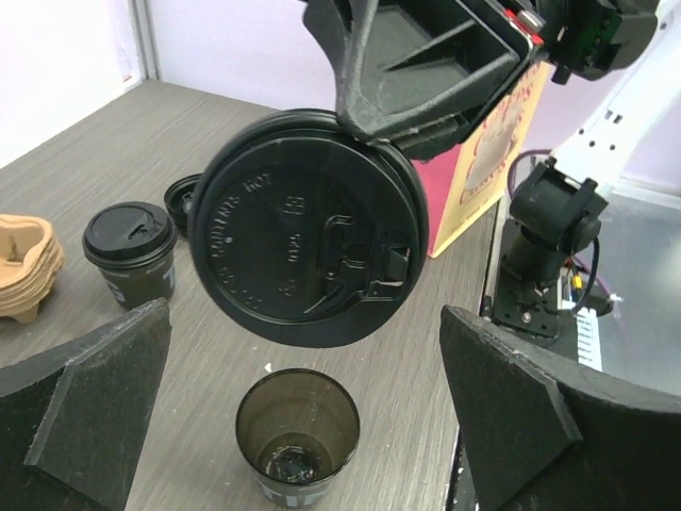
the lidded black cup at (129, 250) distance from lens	41.1 cm
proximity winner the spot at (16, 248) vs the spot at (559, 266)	the spot at (16, 248)
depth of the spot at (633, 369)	50.5 cm
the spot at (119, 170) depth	67.2 cm
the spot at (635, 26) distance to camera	27.7 cm
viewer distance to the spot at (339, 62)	20.7 cm
